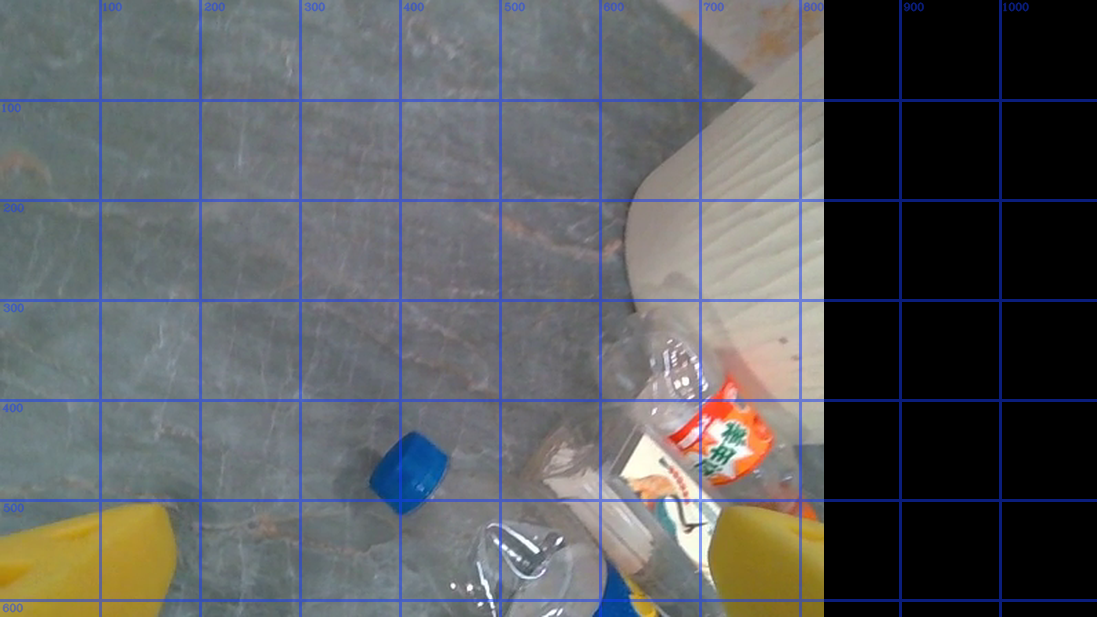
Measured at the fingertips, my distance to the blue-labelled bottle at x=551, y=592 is 135 mm.
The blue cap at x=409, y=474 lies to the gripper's left.
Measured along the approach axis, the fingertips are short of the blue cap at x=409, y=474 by 92 mm.
